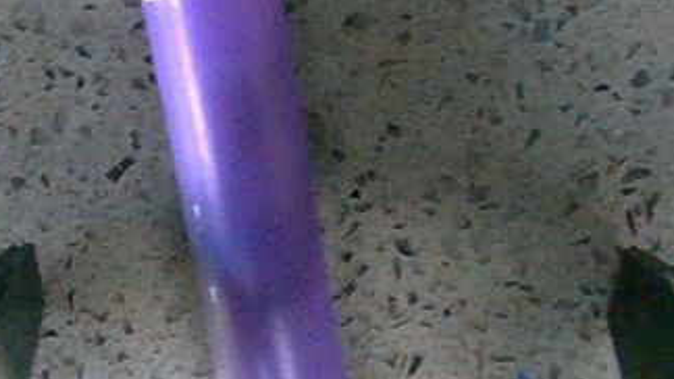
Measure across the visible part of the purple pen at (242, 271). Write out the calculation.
Physical span: about 1.5 cm
Opposite edges: (198, 280), (325, 257)
Apparent span = sqrt((325 - 198)^2 + (280 - 257)^2) = 129 px
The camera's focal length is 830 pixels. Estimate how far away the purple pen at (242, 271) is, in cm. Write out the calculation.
Depth = focal length * physical span / apparent span = 830 * 1.5 / 129 = 9.7 cm
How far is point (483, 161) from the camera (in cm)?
10.2
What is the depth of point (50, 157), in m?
0.104
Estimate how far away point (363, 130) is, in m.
0.103
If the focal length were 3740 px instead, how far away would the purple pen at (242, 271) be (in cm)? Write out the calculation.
Depth = focal length * physical span / apparent span = 3740 * 1.5 / 129 = 43.5 cm
